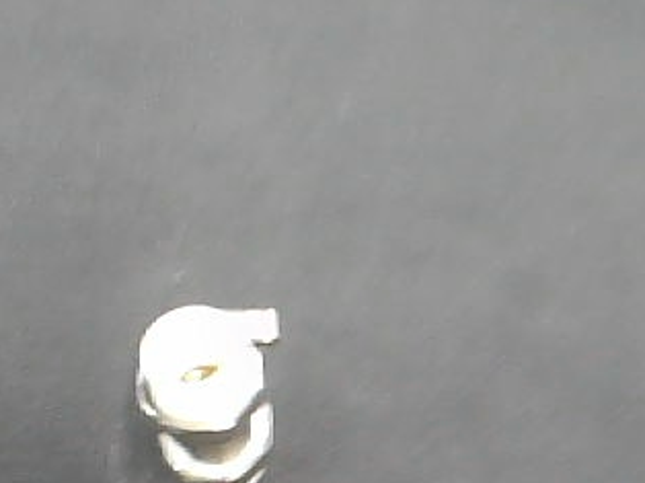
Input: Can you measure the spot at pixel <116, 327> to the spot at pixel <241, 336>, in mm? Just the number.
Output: 122
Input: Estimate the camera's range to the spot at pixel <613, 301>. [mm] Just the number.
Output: 445
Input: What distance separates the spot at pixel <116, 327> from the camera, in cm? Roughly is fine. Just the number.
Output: 42
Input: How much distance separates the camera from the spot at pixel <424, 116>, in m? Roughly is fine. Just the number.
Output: 0.50
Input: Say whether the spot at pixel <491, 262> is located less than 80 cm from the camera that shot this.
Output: Yep.
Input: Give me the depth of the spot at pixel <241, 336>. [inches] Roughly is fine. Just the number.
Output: 13
